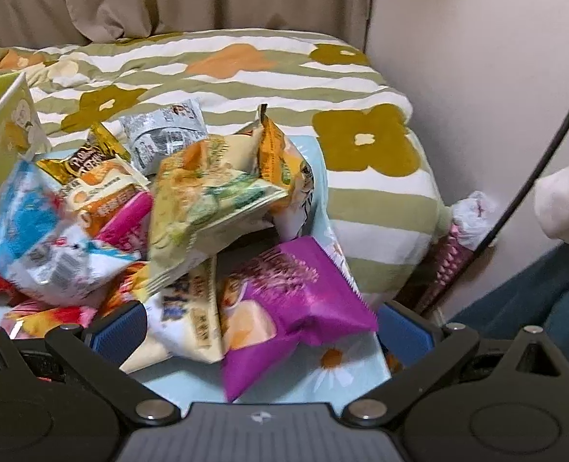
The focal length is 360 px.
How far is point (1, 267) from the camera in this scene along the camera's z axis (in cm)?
21.2

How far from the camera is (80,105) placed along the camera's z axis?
0.868 meters

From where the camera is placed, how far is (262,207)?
8.84 inches

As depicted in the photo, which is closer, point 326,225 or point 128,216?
point 128,216

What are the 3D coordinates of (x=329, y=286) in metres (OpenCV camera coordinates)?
(0.032, 0.039, 0.253)

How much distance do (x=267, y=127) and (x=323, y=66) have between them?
2.744 feet

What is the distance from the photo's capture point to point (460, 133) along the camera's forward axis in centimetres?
88.3

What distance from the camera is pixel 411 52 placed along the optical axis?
1053 millimetres

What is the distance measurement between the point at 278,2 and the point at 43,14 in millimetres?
1023

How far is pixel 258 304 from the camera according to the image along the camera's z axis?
237 millimetres

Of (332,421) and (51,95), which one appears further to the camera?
(51,95)

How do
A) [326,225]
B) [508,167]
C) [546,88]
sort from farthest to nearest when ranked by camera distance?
[508,167] > [546,88] > [326,225]

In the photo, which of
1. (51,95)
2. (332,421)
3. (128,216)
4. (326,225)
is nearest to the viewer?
(332,421)

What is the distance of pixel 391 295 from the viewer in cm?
75.3

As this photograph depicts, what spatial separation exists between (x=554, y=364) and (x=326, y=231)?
26.6cm

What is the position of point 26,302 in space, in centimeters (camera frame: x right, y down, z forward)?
(-21.4, 6.3, 24.3)

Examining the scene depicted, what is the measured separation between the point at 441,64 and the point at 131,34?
1.151 meters

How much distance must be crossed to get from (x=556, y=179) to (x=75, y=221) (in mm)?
388

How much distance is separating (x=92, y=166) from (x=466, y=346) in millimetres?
407

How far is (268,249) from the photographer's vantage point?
11.54 inches

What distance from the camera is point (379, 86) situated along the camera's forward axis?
97.2cm

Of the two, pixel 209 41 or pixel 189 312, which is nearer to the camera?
pixel 189 312

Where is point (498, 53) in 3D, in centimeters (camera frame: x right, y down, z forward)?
(50.9, -40.6, 66.2)
